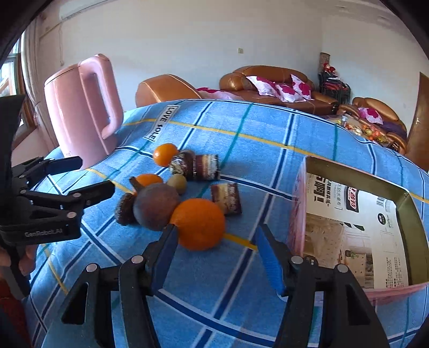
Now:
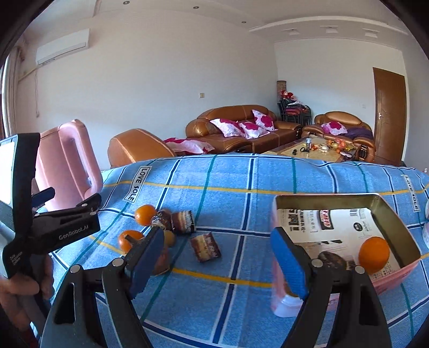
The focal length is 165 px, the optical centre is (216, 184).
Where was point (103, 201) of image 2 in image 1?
[121, 140]
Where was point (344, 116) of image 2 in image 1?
[383, 106]
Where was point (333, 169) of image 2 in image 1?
[374, 150]
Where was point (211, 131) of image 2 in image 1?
[246, 87]
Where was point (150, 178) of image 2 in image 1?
[176, 117]
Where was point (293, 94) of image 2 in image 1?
[335, 69]
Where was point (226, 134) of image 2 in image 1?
[261, 93]
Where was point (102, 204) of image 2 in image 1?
[119, 142]
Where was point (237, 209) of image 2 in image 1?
[270, 163]
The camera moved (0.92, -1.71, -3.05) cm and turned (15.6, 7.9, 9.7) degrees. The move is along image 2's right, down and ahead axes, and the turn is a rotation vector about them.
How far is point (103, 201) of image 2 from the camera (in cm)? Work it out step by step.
In image 1: (121, 140)
Lens distortion: too large to triangulate
Depth ~ 33.6 cm
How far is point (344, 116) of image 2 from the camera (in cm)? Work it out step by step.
In image 1: (383, 106)
Lens distortion: too large to triangulate
Depth ~ 252.2 cm
